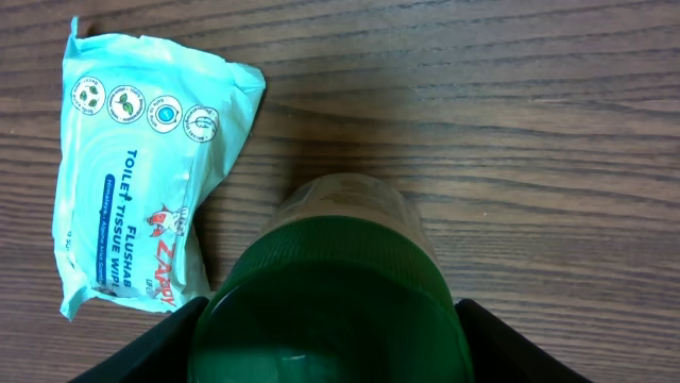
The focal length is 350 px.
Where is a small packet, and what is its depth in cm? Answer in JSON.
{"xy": [162, 101], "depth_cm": 12.9}
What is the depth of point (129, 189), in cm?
13.0
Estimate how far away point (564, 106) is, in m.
0.14
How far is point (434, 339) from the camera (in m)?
0.07
